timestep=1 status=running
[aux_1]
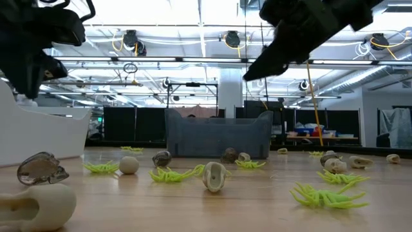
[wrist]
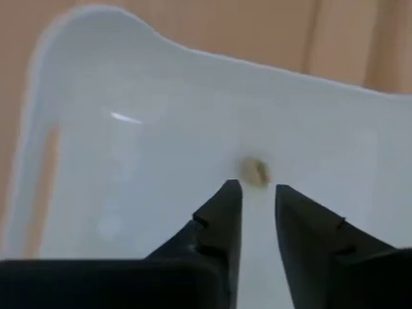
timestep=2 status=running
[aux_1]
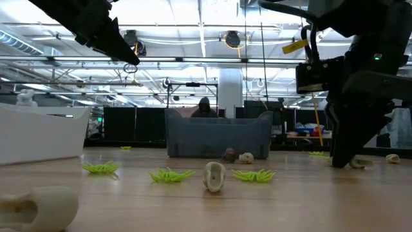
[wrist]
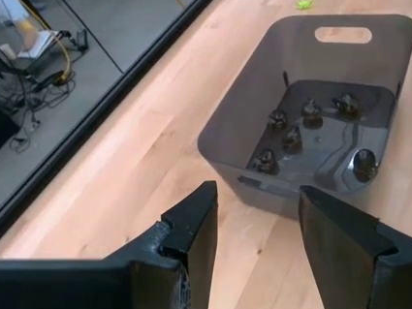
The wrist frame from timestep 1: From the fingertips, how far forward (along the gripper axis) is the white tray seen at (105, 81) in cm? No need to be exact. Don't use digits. Eight centimetres
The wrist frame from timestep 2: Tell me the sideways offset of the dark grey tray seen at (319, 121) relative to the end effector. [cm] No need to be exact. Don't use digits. Nine centimetres to the right
